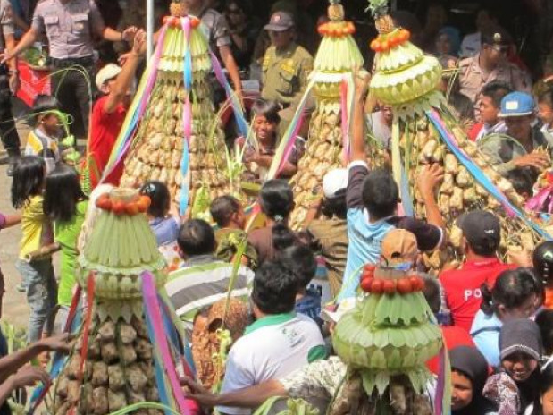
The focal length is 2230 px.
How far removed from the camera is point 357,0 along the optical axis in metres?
22.0

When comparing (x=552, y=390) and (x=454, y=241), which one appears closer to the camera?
(x=552, y=390)

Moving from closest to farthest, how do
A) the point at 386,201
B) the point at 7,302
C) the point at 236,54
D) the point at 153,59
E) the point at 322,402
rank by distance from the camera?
the point at 322,402
the point at 386,201
the point at 153,59
the point at 7,302
the point at 236,54

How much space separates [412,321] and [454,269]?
3531 millimetres

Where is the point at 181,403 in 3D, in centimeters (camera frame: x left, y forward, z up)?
(31, 727, -64)

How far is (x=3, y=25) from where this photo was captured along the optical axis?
19.4 metres

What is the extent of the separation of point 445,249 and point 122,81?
11.4ft

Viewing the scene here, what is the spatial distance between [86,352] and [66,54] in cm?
1217

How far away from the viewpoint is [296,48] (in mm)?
17991

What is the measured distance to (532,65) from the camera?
2046 centimetres

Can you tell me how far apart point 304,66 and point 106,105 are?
3787 mm

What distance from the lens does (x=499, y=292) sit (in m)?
9.18

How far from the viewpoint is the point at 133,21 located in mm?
21342

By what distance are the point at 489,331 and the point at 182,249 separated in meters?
1.68

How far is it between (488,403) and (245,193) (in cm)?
469

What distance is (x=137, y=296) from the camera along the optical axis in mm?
7079

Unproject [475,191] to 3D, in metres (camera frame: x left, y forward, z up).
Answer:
(-0.93, 10.43, 0.07)

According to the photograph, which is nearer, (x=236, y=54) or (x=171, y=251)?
(x=171, y=251)

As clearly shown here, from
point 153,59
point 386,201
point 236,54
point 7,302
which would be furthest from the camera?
point 236,54

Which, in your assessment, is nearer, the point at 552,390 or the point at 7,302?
the point at 552,390

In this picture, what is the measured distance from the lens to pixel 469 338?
28.7 feet

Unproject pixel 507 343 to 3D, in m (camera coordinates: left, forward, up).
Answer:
(-0.87, 8.41, -0.51)

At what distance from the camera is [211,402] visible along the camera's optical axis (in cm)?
796
